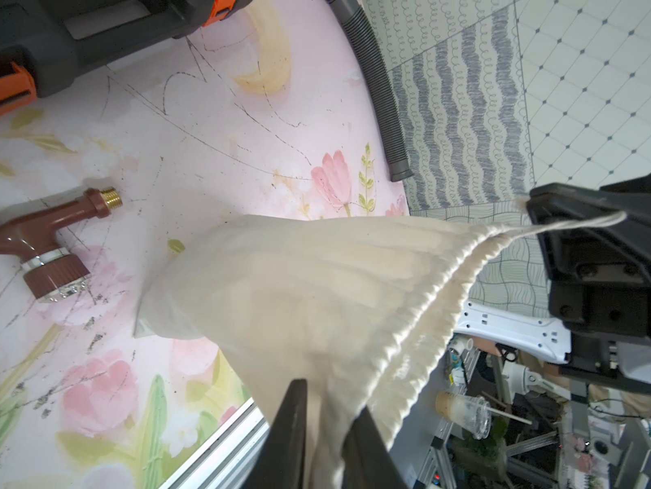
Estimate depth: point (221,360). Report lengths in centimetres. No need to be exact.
About 36 cm

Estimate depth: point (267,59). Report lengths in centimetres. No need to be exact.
About 42 cm

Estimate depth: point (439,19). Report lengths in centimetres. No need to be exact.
About 58 cm

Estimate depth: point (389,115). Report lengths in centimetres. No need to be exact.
About 60 cm

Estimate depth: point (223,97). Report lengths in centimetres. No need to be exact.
About 37 cm

